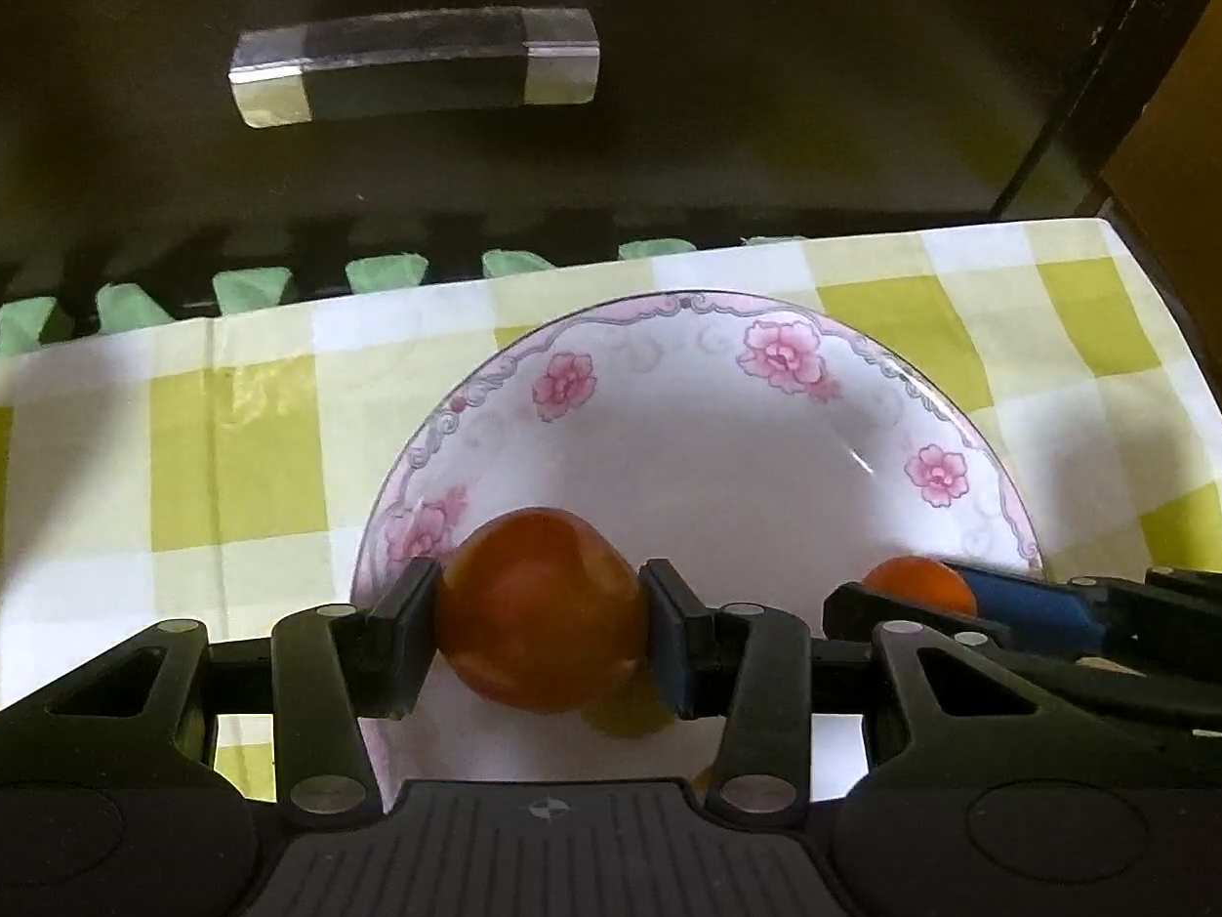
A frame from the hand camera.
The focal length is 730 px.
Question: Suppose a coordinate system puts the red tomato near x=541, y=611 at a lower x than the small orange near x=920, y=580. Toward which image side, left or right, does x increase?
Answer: right

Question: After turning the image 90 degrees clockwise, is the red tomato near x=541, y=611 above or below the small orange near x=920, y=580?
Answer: above

